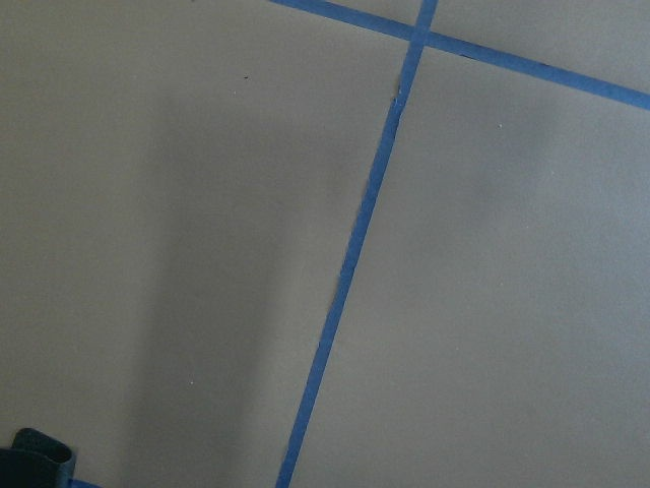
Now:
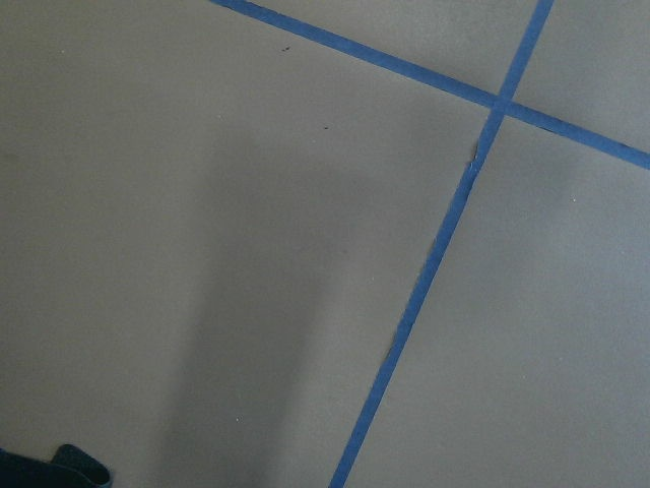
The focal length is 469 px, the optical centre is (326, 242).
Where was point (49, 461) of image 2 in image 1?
[9, 446]
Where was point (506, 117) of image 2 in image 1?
[425, 48]
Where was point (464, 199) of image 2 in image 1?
[392, 136]
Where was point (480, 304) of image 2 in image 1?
[419, 240]
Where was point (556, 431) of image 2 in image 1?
[504, 356]
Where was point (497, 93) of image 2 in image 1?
[414, 23]
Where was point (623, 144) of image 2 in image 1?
[543, 64]
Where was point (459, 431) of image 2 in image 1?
[411, 367]
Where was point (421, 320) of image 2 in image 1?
[363, 263]
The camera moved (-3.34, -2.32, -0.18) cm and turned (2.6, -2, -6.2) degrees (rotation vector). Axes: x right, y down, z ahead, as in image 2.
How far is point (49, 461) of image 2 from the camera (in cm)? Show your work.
In image 1: (9, 446)
Lens distortion: small
Corrected for the turn = (9, 446) rotated by (-2.6, 2, 6.2) degrees = (6, 432)
Parallax in x = 6 - 49 = -43 px
Pixels from centre = 6 - 326 = -320 px
Depth = (focal length · move right - pixels from centre · move ahead) / parallax = (469 · (-3.34) - (-320) · (-0.18)) / (-43) = (-1566.46 - 57.6) / (-43) = -1624.06 / (-43) = 37.8 cm
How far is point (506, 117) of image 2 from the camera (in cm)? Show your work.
In image 1: (425, 48)
Lens distortion: small
Corrected for the turn = (425, 48) rotated by (-2.6, 2, 6.2) degrees = (460, 83)
Parallax in x = 460 - 506 = -46 px
Pixels from centre = 460 - 326 = 134 px
Depth = (focal length · move right - pixels from centre · move ahead) / parallax = (469 · (-3.34) - 134 · (-0.18)) / (-46) = (-1566.46 - (-24.12)) / (-46) = -1542.34 / (-46) = 33.5 cm
